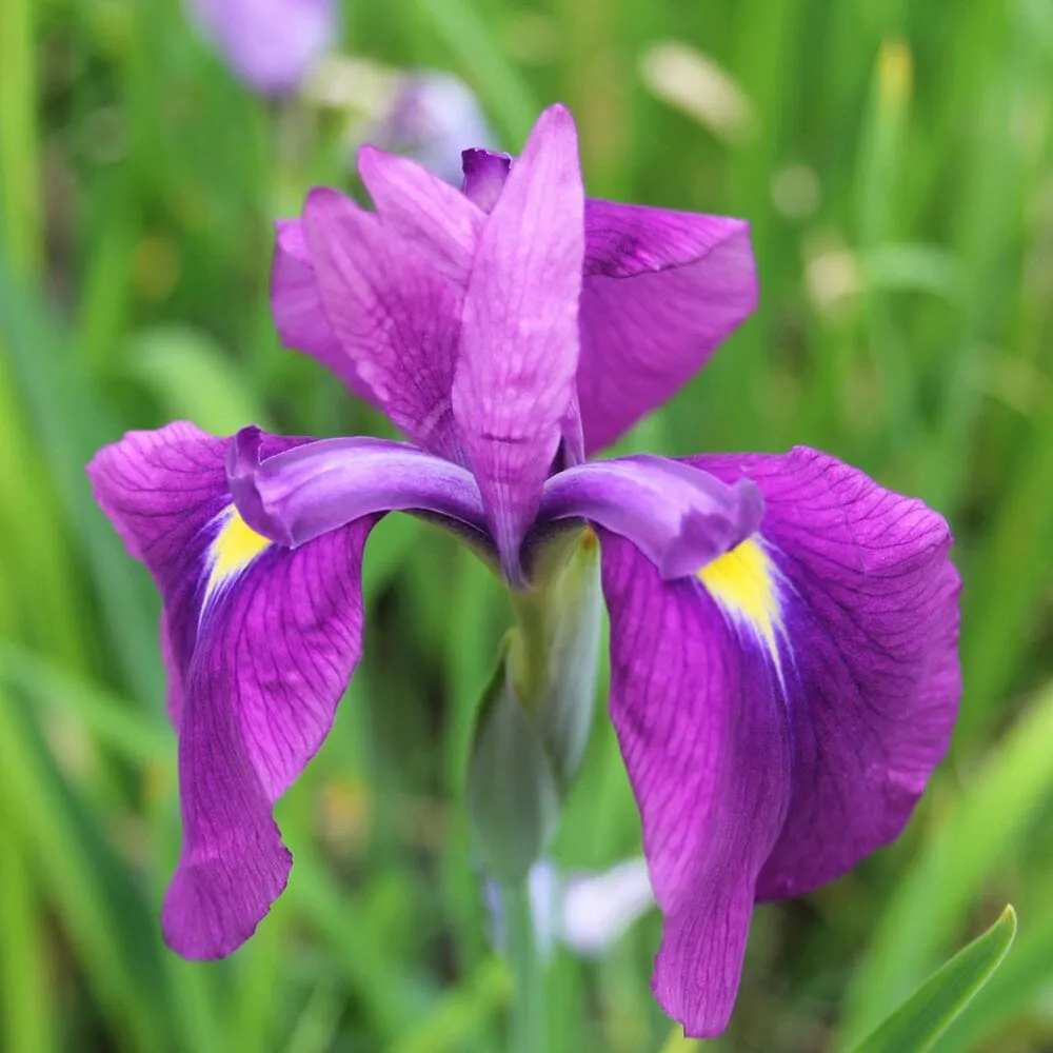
Depth reading at the purple iris flower at column 499, row 454? Tell me briefly.
25.4 centimeters or so.
Depth reading at the point at column 668, row 337? Tell me briefly.
30.2 centimeters or so.
Depth reading at the point at column 256, row 637? Tell me briefly.
25.7 centimeters or so.
Depth reading at the point at column 652, row 677? Tell me briefly.
24.8 centimeters or so.
Depth reading at the green bud sheath? Tell me briefly.
27.5 centimeters or so.
Depth reading at the iris petal at column 777, row 706? Tell me briefly.
25.9 centimeters or so.
